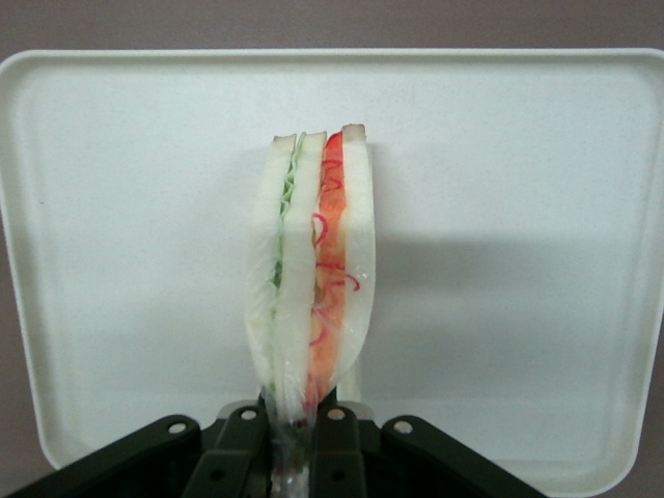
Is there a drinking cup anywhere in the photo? No, there is no cup in view.
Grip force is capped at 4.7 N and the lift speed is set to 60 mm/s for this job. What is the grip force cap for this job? 4.7 N
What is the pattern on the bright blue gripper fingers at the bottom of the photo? The gripper is black, not blue.
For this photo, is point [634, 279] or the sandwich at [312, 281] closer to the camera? The sandwich at [312, 281] is closer to the camera.
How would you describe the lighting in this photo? The lighting is soft and rather dim, with faint, blurry shadows.
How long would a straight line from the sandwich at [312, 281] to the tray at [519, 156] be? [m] Estimated: 0.154 m.
